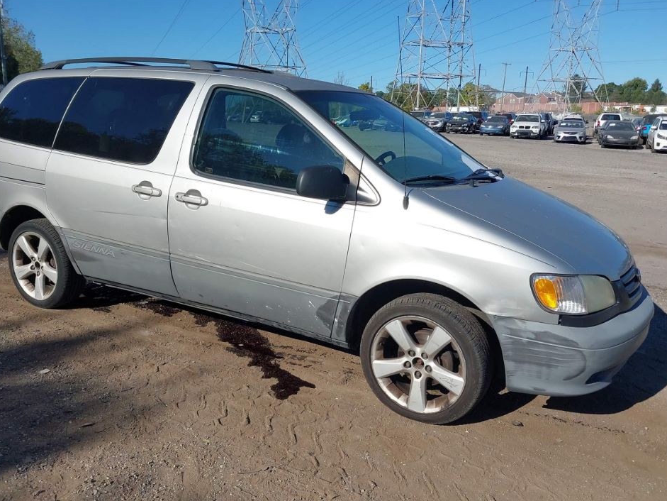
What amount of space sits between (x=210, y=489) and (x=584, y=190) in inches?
492

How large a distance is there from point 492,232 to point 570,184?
40.8 ft

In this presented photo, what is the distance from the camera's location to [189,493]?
283 cm

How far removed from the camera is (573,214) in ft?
13.4

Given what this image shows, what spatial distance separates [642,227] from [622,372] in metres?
5.79

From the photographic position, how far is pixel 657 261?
7.25m

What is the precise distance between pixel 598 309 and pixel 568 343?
267 millimetres

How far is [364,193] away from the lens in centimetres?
357

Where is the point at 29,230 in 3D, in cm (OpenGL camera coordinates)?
(-245, 16, -485)

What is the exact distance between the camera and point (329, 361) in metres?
4.33

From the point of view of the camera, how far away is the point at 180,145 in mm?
4132

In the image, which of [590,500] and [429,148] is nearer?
[590,500]

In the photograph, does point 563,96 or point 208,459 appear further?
point 563,96

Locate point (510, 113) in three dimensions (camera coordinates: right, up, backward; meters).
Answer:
(16.13, 12.42, -55.52)

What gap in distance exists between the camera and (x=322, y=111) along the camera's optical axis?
392cm

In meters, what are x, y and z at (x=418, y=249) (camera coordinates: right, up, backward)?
(0.47, 0.01, -3.38)

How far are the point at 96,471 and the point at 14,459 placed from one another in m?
0.44

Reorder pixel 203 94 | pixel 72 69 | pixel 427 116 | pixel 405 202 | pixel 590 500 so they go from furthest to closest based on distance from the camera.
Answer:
pixel 427 116 > pixel 72 69 > pixel 203 94 > pixel 405 202 > pixel 590 500

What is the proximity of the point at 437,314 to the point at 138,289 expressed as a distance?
2.34 m

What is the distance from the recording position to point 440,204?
11.4 feet

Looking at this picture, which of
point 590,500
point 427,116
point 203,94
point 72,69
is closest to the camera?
point 590,500

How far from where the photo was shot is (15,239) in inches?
196
